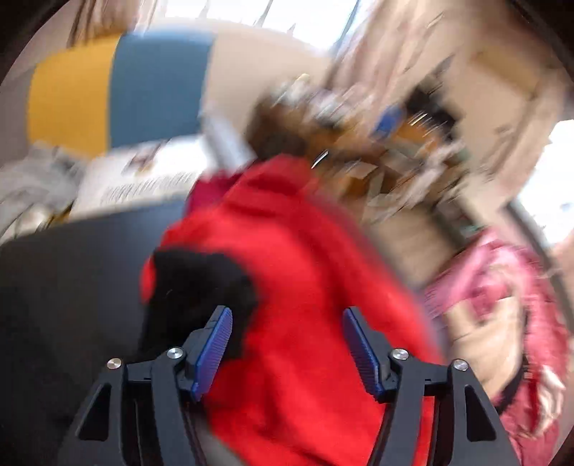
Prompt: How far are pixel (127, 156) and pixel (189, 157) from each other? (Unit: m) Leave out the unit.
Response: 0.229

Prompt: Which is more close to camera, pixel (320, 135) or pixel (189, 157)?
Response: pixel (189, 157)

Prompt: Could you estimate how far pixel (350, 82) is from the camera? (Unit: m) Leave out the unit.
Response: 1.053

